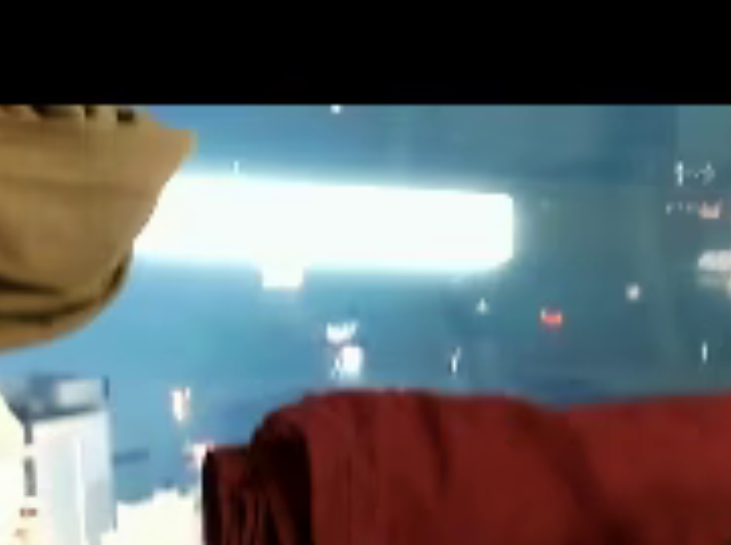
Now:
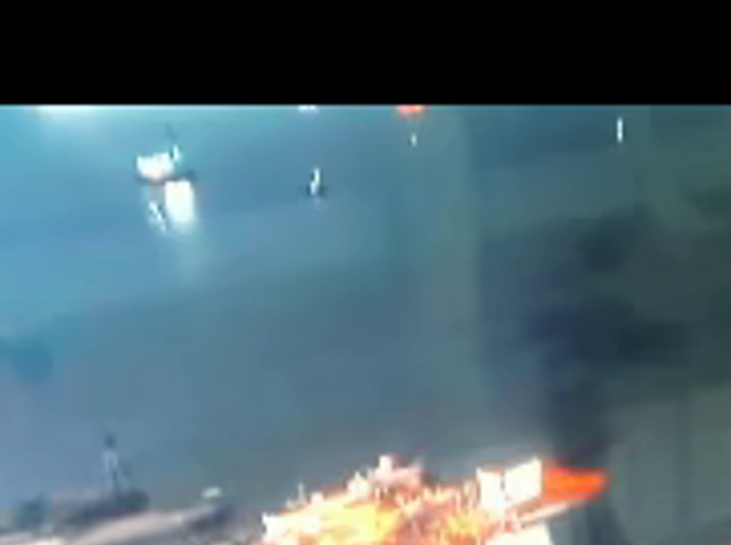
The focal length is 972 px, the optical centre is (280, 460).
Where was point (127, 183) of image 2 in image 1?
[319, 347]
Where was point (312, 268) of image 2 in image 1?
hidden
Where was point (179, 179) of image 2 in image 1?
[358, 349]
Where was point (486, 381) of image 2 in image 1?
hidden
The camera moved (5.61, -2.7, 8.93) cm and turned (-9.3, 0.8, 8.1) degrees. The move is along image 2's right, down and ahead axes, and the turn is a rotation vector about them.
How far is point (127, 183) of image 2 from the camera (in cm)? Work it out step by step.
Same point in image 1: (319, 347)
Lens distortion: small
Corrected for the turn = (319, 347) rotated by (9.3, -0.8, -8.1) degrees = (278, 180)
Parallax in x = 278 − 127 = 151 px
Pixels from centre = 278 − 280 = -2 px
Depth = (focal length × move right − pixels from centre × move ahead) / parallax = (972 × 5.61 − (-2) × 8.93) / 151 = (5452.92 − (-17.86)) / 151 = 5470.78 / 151 = 36.2 cm
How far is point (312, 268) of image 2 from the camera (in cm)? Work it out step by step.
Same point in image 1: hidden, so can't triangulate
Depth by eye ≈ 39.2 cm
